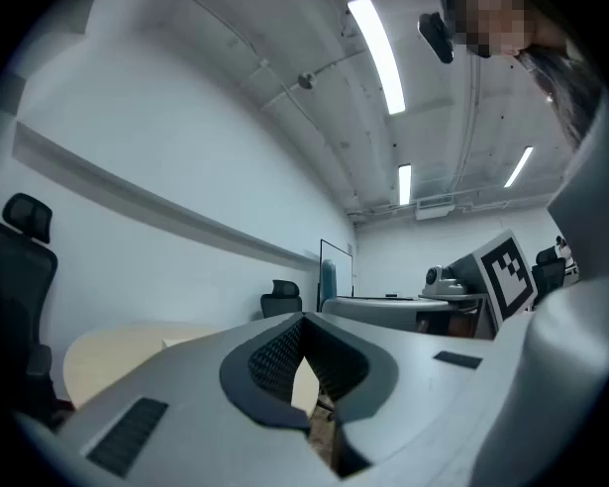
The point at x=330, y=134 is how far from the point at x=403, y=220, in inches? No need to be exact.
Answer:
Approximately 133 in
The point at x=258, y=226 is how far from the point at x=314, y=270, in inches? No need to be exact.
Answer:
Approximately 52 in
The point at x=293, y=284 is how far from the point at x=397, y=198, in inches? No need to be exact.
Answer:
Approximately 137 in
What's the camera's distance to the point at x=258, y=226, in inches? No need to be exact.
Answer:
Approximately 52 in
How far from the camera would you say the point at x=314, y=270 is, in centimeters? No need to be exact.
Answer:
Approximately 235 cm
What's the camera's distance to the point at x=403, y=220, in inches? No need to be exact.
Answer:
Approximately 157 in
